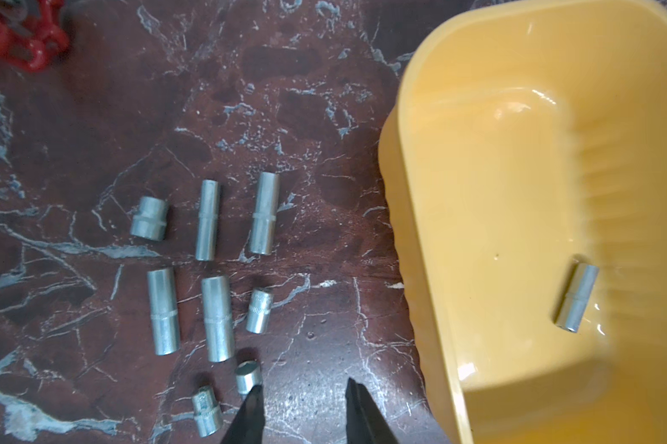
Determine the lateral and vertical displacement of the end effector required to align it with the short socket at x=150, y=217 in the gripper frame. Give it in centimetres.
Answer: Left: 9.2 cm, up: 2.1 cm.
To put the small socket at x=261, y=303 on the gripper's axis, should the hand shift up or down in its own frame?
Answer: Down.
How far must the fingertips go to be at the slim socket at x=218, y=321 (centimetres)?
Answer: Approx. 9.4 cm.
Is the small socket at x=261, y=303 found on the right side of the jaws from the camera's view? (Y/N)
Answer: N.
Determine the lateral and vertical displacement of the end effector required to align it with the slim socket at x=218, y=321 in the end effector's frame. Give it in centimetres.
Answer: Left: 5.3 cm, down: 3.3 cm.
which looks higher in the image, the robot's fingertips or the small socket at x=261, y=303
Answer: The small socket at x=261, y=303.
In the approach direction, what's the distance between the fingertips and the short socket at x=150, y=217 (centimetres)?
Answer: Approx. 9.2 cm.
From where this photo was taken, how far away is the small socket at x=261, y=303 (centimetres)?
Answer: Approx. 17.7 cm.
